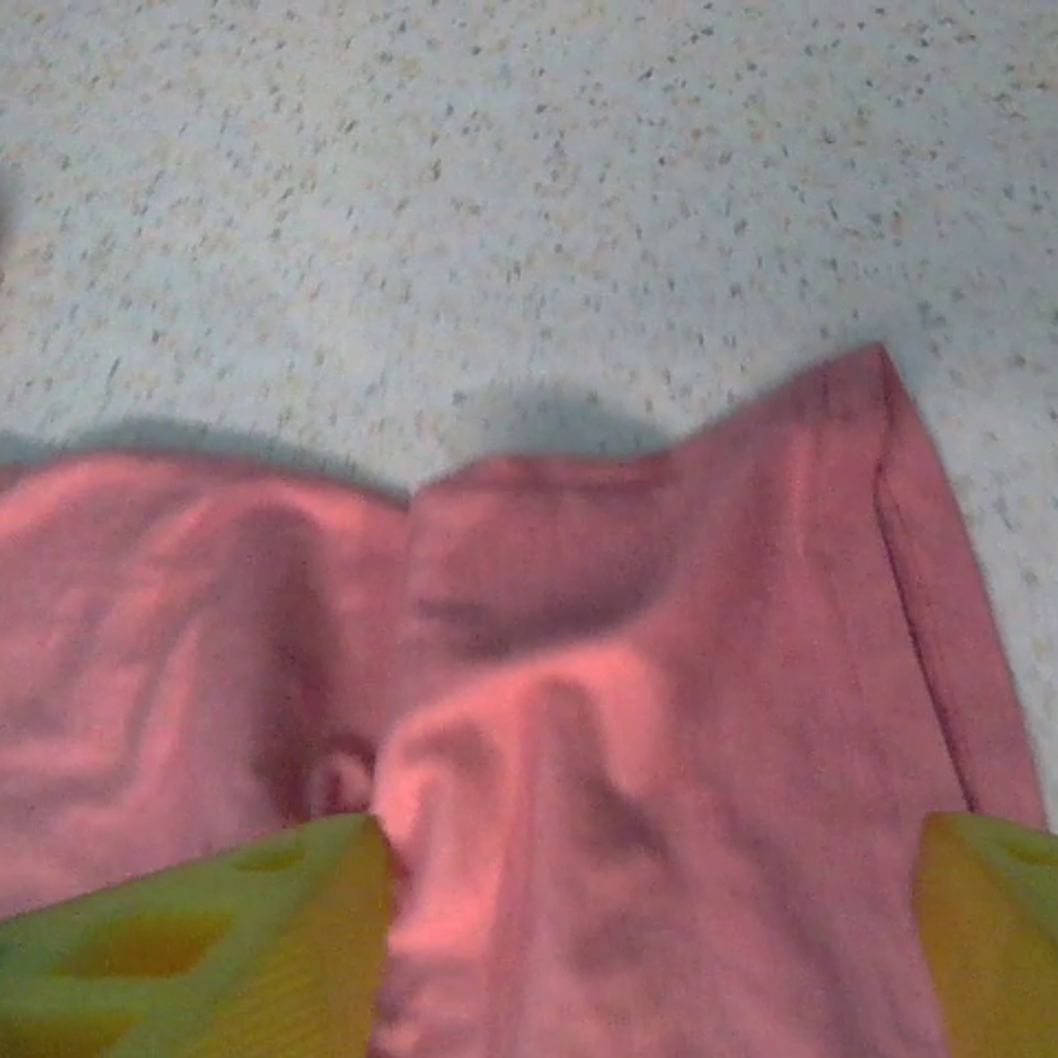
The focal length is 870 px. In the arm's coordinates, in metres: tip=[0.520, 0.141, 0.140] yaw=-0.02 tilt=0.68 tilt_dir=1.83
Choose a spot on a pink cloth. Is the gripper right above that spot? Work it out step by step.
Pink cloth: at (651, 706)
Going straight down, the gripper lands at: (760, 772)
Offset right in the picture ≈ -0.024 m
Offset up in the picture ≈ 0.017 m
Picture right, in the arm's axes = (cos(yaw), sin(yaw)) = (cos(-0.02), sin(-0.02)) = (1.000, -0.020)
Picture up, in the arm's axes = (-sin(yaw), cos(yaw)) = (0.020, 1.000)
Move = offset right × picture right + offset up × picture up = -0.024 × (1.000, -0.020) + 0.017 × (0.020, 1.000) = (-0.024, 0.017) m
New position = tip + move = (0.520, 0.141) + (-0.024, 0.017) = (0.496, 0.158) m
Length of the move = √((-0.024)² + 0.017²) = 0.029 m
Lined up (within 0.02 m)? 0.029 ≥ 0.02, so no
